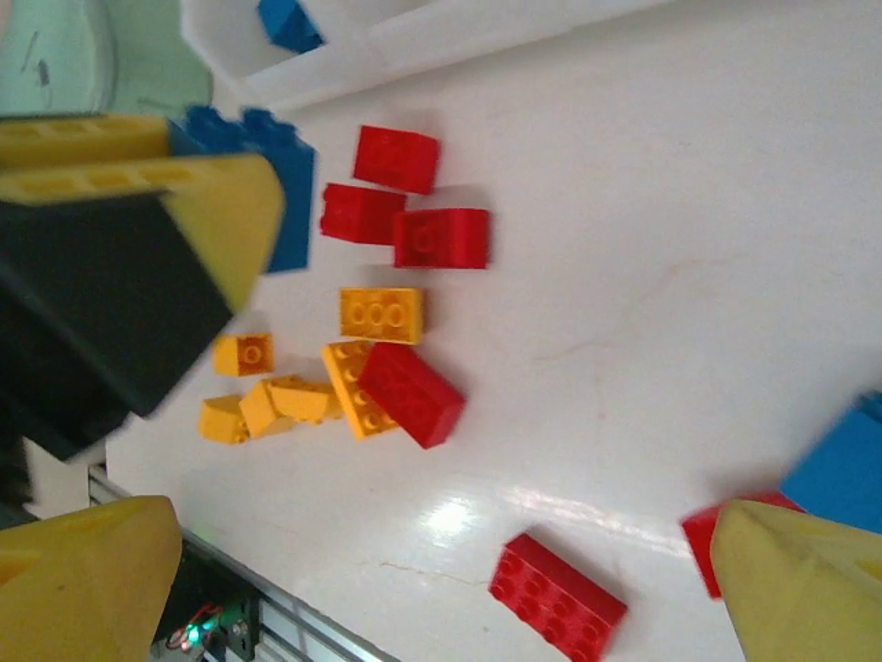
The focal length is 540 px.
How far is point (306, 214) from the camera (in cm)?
16.2
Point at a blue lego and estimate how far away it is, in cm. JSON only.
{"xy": [203, 131], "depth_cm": 14.3}
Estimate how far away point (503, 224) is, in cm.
28.9
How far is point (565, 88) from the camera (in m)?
0.260
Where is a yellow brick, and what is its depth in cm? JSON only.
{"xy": [345, 359], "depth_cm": 34.1}
